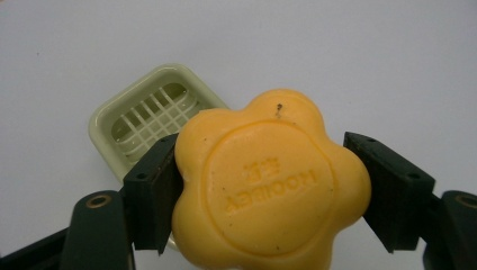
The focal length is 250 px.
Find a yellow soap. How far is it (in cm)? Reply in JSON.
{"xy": [277, 186], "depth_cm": 6.7}
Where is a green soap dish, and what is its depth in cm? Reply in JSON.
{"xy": [147, 111], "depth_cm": 19.0}
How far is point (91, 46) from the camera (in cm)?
23.2
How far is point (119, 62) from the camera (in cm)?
22.5
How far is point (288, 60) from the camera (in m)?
0.224
